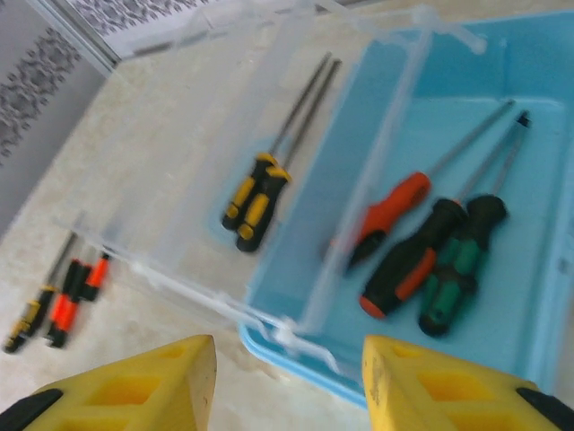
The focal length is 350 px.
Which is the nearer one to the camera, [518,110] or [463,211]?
[463,211]

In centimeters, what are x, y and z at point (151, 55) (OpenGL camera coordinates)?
(-24.9, 30.0, -64.0)

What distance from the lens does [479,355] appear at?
0.699 ft

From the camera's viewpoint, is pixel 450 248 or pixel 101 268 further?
pixel 101 268

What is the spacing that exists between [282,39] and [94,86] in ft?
2.09

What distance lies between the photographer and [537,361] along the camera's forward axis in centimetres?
14.5

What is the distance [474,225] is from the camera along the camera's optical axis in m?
0.23

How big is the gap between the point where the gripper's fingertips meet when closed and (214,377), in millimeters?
21

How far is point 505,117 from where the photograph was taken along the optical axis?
28.0 centimetres

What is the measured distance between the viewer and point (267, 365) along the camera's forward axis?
27.0cm

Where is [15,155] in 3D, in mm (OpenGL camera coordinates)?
(-484, 113, -622)

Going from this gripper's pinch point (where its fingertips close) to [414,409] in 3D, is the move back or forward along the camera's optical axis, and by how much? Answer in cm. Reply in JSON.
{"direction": "back", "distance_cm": 3.4}

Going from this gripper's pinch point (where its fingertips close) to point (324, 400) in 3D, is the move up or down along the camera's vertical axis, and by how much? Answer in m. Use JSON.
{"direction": "down", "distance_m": 0.089}

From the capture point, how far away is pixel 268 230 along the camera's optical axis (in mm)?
232

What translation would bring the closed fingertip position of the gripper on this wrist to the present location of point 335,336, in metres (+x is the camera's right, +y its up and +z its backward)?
(0.035, -0.050, -0.163)

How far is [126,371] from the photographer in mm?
71

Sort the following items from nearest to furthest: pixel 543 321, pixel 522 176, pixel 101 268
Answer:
1. pixel 543 321
2. pixel 522 176
3. pixel 101 268

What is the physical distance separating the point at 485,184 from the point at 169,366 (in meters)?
0.26

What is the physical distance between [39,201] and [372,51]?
0.55m

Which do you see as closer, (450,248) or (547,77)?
(450,248)

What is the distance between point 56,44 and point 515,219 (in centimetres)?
80.4

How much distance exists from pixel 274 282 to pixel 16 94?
664 mm

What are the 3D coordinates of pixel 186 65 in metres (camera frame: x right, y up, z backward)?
(-0.162, 0.245, -0.561)

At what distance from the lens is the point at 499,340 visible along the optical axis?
0.21 metres

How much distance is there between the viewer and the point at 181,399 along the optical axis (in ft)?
0.22

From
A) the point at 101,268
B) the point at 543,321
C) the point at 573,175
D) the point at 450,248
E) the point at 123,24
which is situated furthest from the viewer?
the point at 123,24

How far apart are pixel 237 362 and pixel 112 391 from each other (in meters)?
0.23
